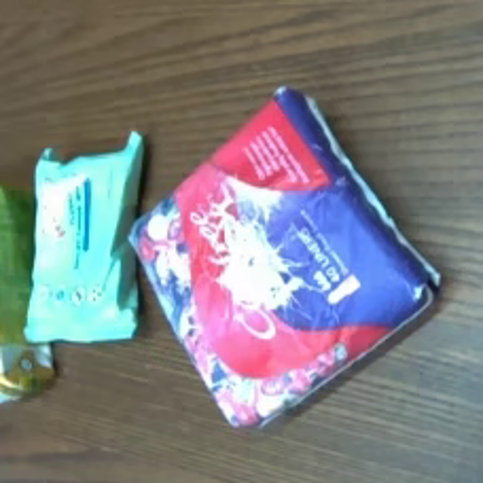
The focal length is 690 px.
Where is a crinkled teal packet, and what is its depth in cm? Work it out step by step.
Pixel: (85, 293)
Endpoints: (81, 339), (86, 156)
Span in the image = √((86 − 81)² + (339 − 156)²) = 183 px
Actual span ≈ 11.4 cm
Depth = focal length × actual span ÷ span in the image = 690 × 11.4 ÷ 183 = 43.0 cm
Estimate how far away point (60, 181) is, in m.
0.435
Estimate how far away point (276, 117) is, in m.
0.353
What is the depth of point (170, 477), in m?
0.413
